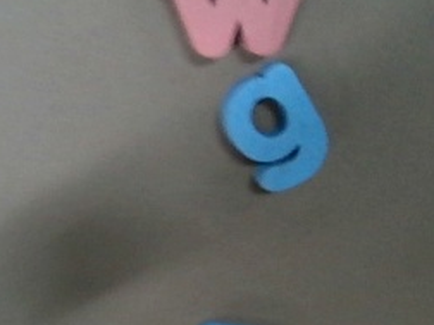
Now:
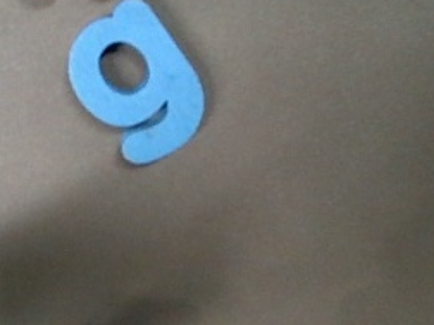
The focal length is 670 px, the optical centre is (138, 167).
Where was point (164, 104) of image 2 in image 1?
[297, 146]
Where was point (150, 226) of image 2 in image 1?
[272, 240]
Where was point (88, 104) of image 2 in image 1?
[236, 142]
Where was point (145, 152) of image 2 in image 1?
[277, 182]
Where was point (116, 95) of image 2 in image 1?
[259, 137]
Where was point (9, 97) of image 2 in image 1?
[172, 133]
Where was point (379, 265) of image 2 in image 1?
out of view
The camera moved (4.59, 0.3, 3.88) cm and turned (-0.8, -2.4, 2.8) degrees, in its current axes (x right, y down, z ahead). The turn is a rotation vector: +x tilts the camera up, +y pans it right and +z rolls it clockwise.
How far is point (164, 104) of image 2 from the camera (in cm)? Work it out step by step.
Match in image 1: (297, 146)
Lens distortion: small
With the camera's turn undone = (297, 146) rotated by (0.8, 2.4, -2.8) degrees = (326, 128)
Shift in x = 326 - 164 = 162 px
Pixels from centre = 326 - 138 = 188 px
Depth = (focal length * move right - pixels from centre * move ahead) / shift = (670 * 4.59 - 188 * 3.88) / 162 = (3075.3 - 729.44) / 162 = 2345.86 / 162 = 14.5 cm
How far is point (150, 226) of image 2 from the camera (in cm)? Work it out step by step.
Match in image 1: (272, 240)
Lens distortion: small
With the camera's turn undone = (272, 240) rotated by (0.8, 2.4, -2.8) degrees = (304, 224)
Shift in x = 304 - 150 = 154 px
Pixels from centre = 304 - 138 = 166 px
Depth = (focal length * move right - pixels from centre * move ahead) / shift = (670 * 4.59 - 166 * 3.88) / 154 = (3075.3 - 644.08) / 154 = 2431.22 / 154 = 15.8 cm
